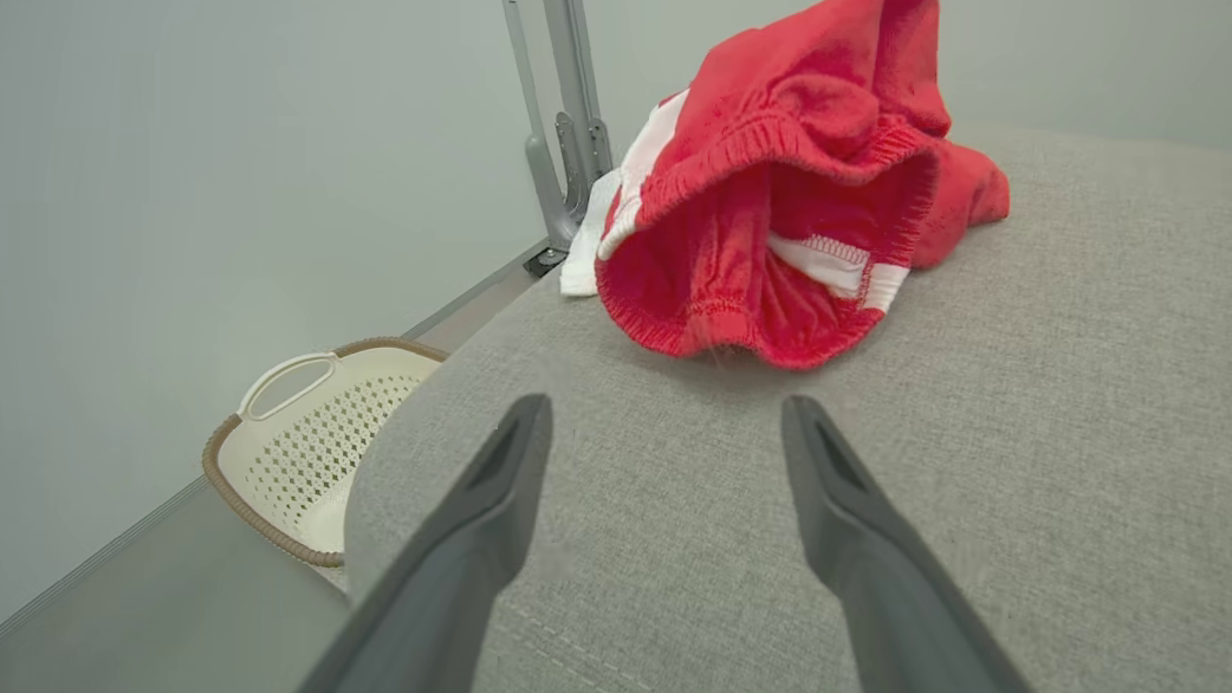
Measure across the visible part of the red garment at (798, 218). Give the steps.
Real span: about 13.4 cm
Opposite edges: (725, 42), (851, 345)
Span in pixels = sqrt((851 - 725)^2 + (345 - 42)^2) = 328 px
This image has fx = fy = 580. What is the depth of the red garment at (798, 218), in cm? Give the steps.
Distance = focal length * real span / span in pixels = 580 * 13.4 / 328 = 23.7 cm
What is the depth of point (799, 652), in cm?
17.2
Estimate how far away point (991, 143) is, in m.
0.382
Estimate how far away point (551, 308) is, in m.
0.317
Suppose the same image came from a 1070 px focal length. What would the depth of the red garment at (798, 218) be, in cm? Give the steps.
Distance = focal length * real span / span in pixels = 1070 * 13.4 / 328 = 43.7 cm
